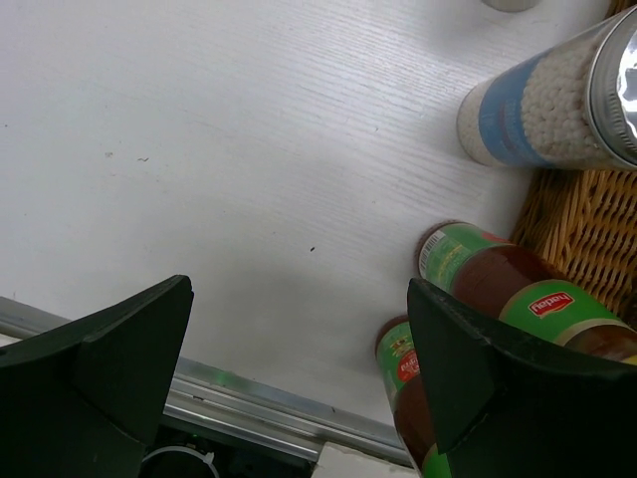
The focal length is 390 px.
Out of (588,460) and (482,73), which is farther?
(482,73)

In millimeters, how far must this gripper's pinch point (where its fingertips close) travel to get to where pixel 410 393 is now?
105

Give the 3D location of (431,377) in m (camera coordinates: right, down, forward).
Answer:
(0.037, 0.042, 0.120)

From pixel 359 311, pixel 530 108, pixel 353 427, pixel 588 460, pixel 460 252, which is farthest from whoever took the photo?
pixel 353 427

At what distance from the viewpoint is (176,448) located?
0.988ft

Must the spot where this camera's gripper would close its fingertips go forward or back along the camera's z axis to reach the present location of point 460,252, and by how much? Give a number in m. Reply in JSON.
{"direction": "forward", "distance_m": 0.064}

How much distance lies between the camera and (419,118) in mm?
266

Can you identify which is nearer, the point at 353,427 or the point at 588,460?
the point at 588,460

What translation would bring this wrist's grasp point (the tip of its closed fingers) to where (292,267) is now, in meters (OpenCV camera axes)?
(-0.009, 0.001, 0.140)

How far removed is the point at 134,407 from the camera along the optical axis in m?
0.10

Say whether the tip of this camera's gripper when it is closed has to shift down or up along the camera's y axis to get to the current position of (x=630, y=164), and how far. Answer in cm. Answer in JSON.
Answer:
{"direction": "up", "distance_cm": 4.4}

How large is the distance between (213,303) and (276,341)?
56 millimetres

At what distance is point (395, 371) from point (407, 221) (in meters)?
0.10

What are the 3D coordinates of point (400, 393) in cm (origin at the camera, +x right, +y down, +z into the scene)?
(5.0, 8.4, 21.7)

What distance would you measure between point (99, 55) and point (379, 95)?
193 millimetres

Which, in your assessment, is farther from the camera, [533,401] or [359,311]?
[359,311]

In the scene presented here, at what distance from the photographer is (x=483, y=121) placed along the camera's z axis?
0.22 m

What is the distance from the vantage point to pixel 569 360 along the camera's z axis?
71mm

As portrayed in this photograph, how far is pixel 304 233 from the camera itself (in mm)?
284

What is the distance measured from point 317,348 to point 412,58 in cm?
21.8

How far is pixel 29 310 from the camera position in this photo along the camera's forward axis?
306 millimetres

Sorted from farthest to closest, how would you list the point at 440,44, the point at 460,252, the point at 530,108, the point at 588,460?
the point at 440,44, the point at 460,252, the point at 530,108, the point at 588,460

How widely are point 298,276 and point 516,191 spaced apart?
0.17m

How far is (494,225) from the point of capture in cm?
28.0

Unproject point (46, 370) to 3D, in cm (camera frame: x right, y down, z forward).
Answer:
(-4.9, 2.4, 7.1)

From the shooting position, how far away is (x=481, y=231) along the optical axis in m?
0.24

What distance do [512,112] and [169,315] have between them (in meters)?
0.18
